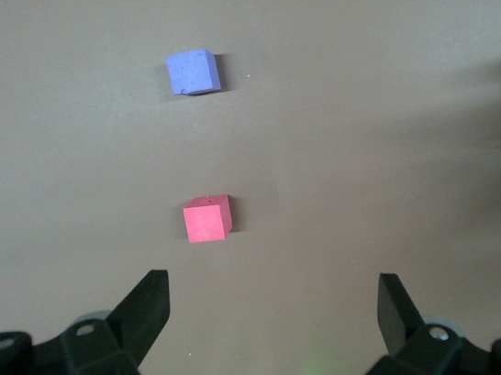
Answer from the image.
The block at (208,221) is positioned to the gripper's left.
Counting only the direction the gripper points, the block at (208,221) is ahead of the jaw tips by 40.0 cm.
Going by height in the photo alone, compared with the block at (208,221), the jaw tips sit lower.
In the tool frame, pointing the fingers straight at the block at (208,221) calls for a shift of 13.1 cm left and 7.3 cm down.
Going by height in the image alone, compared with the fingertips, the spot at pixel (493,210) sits higher.
